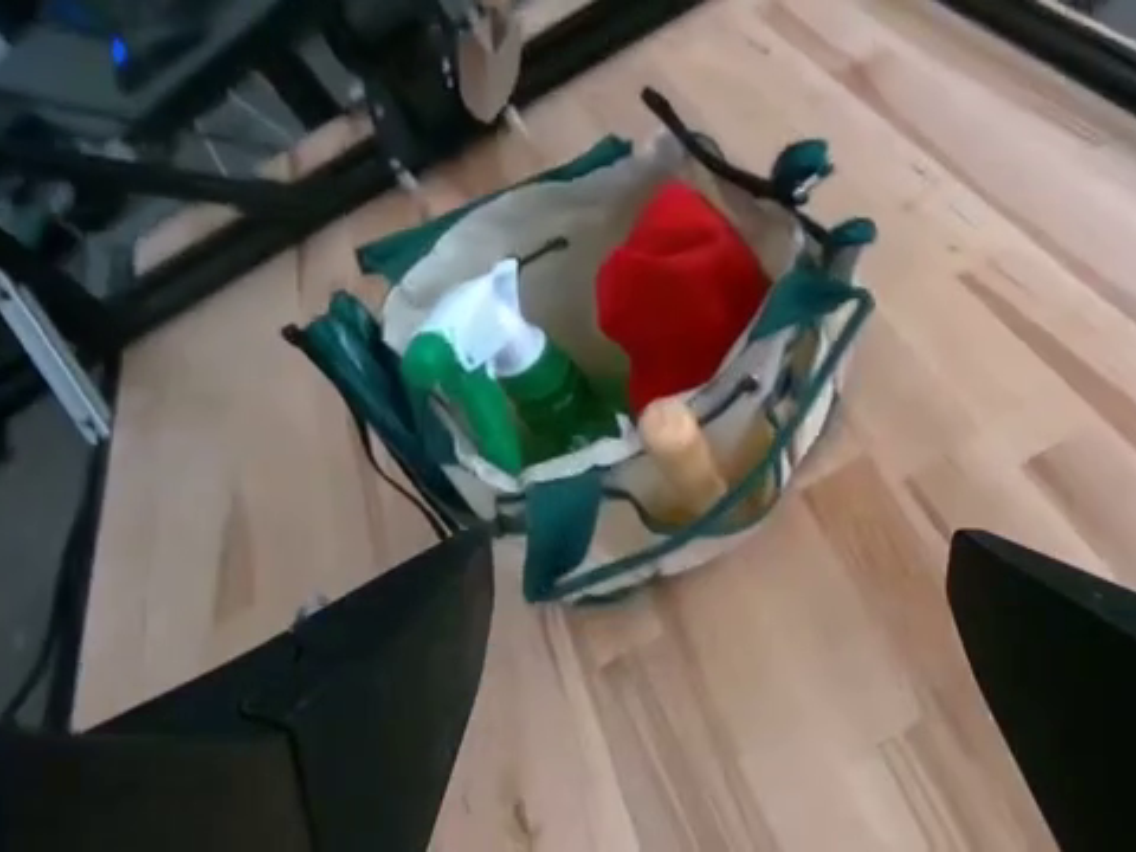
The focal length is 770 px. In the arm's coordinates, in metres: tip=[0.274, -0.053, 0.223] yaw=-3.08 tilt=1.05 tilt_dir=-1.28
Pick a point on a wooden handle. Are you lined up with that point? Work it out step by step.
Wooden handle: pixel (673, 434)
Spot straight below the gripper: (929, 828)
Offset right in the picture ≈ -0.034 m
Offset up in the picture ≈ 0.072 m
Picture right, in the arm's axes = (cos(yaw), sin(yaw)) = (cos(-3.08), sin(-3.08)) = (-0.998, -0.062)
Picture up, in the arm's axes = (-sin(yaw), cos(yaw)) = (0.062, -0.998)
Move = offset right × picture right + offset up × picture up = -0.034 × (-0.998, -0.062) + 0.072 × (0.062, -0.998) = (0.038, -0.070) m
New position = tip + move = (0.274, -0.053) + (0.038, -0.070) = (0.312, -0.123) m
Length of the move = √(0.038² + (-0.070)²) = 0.080 m
Lined up (within 0.02 m)? 0.080 ≥ 0.02, so no
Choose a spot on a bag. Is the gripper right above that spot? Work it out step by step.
Bag: pixel (583, 500)
Spot straight below the gripper: (929, 828)
Offset right in the picture ≈ -0.084 m
Offset up in the picture ≈ 0.087 m
Picture right, in the arm's axes = (cos(yaw), sin(yaw)) = (cos(-3.08), sin(-3.08)) = (-0.998, -0.062)
Picture up, in the arm's axes = (-sin(yaw), cos(yaw)) = (0.062, -0.998)
Move = offset right × picture right + offset up × picture up = -0.084 × (-0.998, -0.062) + 0.087 × (0.062, -0.998) = (0.089, -0.082) m
New position = tip + move = (0.274, -0.053) + (0.089, -0.082) = (0.363, -0.135) m
Length of the move = √(0.089² + (-0.082)²) = 0.121 m
Lined up (within 0.02 m)? 0.121 ≥ 0.02, so no
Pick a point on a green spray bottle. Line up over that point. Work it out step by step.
Green spray bottle: pixel (483, 356)
Spot straight below the gripper: (929, 828)
Offset right in the picture ≈ -0.115 m
Offset up in the picture ≈ 0.140 m
Picture right, in the arm's axes = (cos(yaw), sin(yaw)) = (cos(-3.08), sin(-3.08)) = (-0.998, -0.062)
Picture up, in the arm's axes = (-sin(yaw), cos(yaw)) = (0.062, -0.998)
Move = offset right × picture right + offset up × picture up = -0.115 × (-0.998, -0.062) + 0.140 × (0.062, -0.998) = (0.123, -0.133) m
New position = tip + move = (0.274, -0.053) + (0.123, -0.133) = (0.397, -0.186) m
Length of the move = √(0.123² + (-0.133)²) = 0.181 m
Lined up to begin with (within 0.02 m)? 0.181 ≥ 0.02, so no
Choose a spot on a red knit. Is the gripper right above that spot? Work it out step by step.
Red knit: pixel (682, 285)
Spot straight below the gripper: (929, 828)
Offset right in the picture ≈ -0.036 m
Offset up in the picture ≈ 0.149 m
Picture right, in the arm's axes = (cos(yaw), sin(yaw)) = (cos(-3.08), sin(-3.08)) = (-0.998, -0.062)
Picture up, in the arm's axes = (-sin(yaw), cos(yaw)) = (0.062, -0.998)
Move = offset right × picture right + offset up × picture up = -0.036 × (-0.998, -0.062) + 0.149 × (0.062, -0.998) = (0.045, -0.146) m
New position = tip + move = (0.274, -0.053) + (0.045, -0.146) = (0.319, -0.199) m
Length of the move = √(0.045² + (-0.146)²) = 0.153 m
Lined up (within 0.02 m)? 0.153 ≥ 0.02, so no
